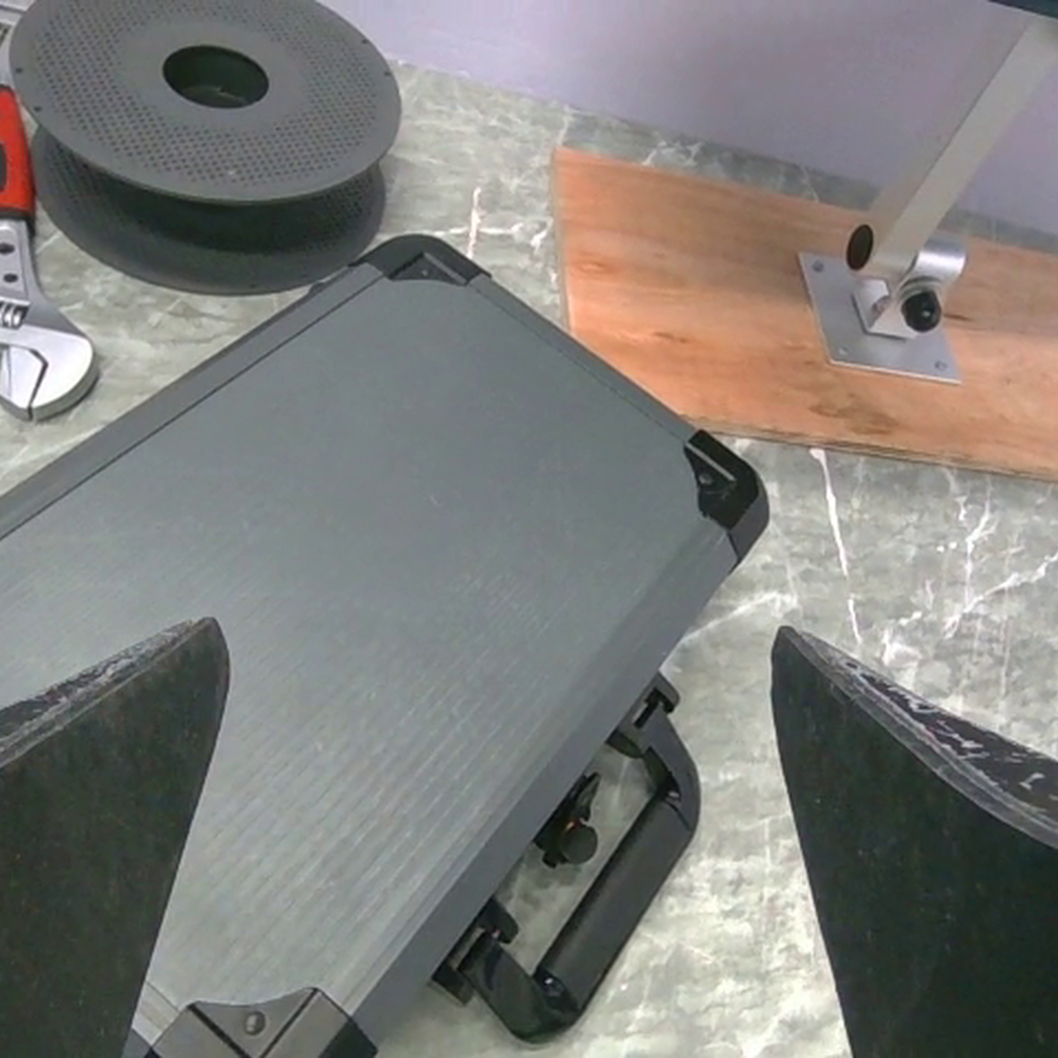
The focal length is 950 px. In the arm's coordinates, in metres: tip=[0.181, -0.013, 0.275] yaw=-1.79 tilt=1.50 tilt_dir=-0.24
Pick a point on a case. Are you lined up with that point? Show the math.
Case: at (455, 530)
Where the gripper would land if lowered vertically: (360, 897)
Offset right in the image ≈ 0.019 m
Offset up in the image ≈ 0.133 m
Image right, in the arm's axes = (cos(yaw), sin(yaw)) = (cos(-1.79), sin(-1.79)) = (-0.217, -0.976)
Image up, in the arm's axes = (-sin(yaw), cos(yaw)) = (0.976, -0.217)
Move = offset right · image right + offset up · image up = 0.019 · (-0.217, -0.976) + 0.133 · (0.976, -0.217) = (0.126, -0.047) m
Target = tip + move = (0.181, -0.013) + (0.126, -0.047) = (0.307, -0.060) m
Distance to move = √(0.126² + (-0.047)²) = 0.134 m
Lined up (within 0.02 m)? 0.134 ≥ 0.02, so no
